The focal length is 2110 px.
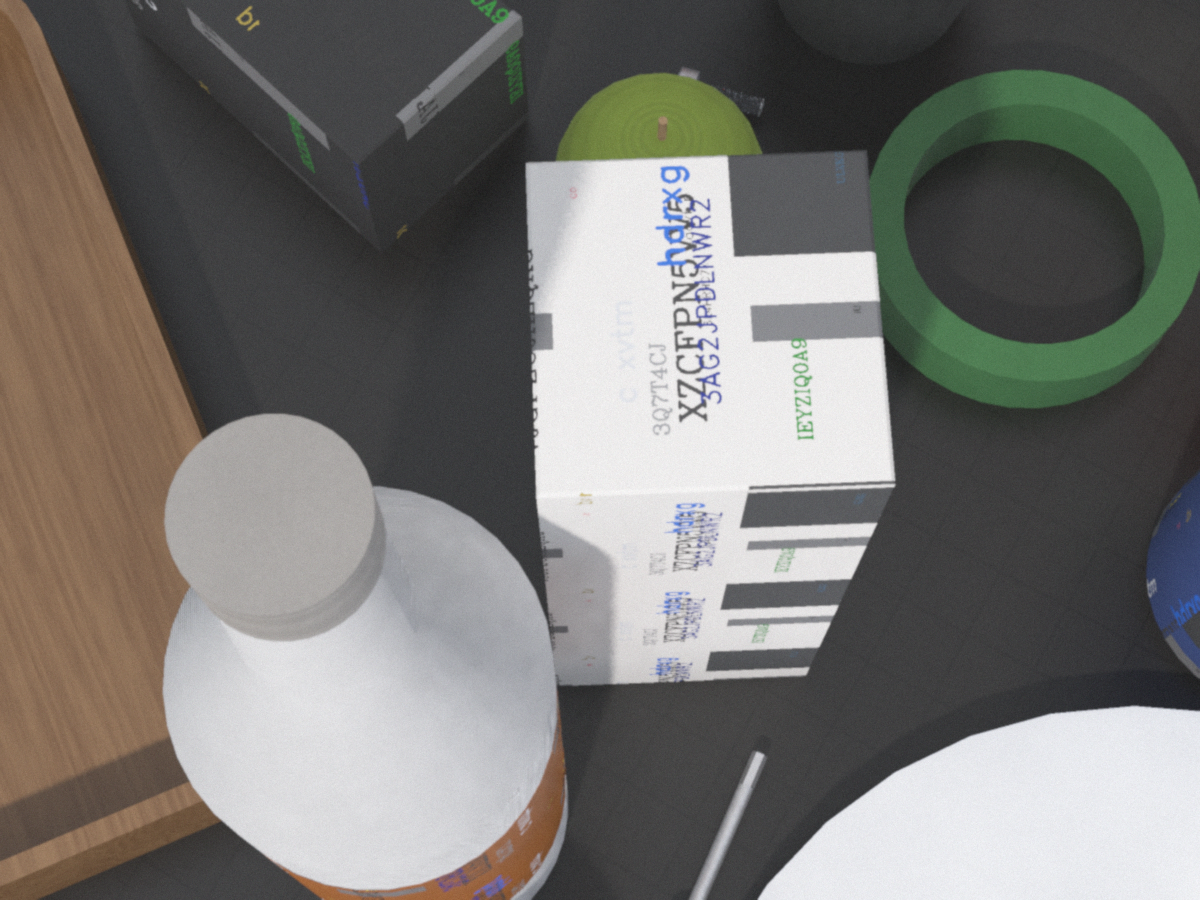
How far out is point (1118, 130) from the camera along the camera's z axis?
2.046 feet

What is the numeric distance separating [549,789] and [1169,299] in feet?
0.828

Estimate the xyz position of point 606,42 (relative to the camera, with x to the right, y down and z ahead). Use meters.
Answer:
(0.002, -0.127, 0.659)

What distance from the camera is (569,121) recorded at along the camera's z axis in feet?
2.136

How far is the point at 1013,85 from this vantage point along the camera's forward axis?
0.628 meters

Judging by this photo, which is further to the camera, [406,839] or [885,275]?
[885,275]

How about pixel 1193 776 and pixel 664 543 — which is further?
pixel 1193 776

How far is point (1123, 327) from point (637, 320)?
0.230 metres

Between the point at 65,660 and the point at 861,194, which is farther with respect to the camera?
the point at 65,660

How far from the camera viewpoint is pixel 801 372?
42.1cm

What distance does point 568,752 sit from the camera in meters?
0.593

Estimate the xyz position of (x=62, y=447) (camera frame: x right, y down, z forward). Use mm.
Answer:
(-157, -1, 616)

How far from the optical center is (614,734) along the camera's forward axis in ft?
1.949

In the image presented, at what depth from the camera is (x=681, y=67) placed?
2.154 feet

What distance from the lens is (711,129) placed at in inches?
23.26

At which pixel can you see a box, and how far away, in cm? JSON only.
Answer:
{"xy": [703, 409], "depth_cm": 41.9}

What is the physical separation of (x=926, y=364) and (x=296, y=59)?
20.1cm

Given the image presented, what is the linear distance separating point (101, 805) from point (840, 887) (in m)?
0.205
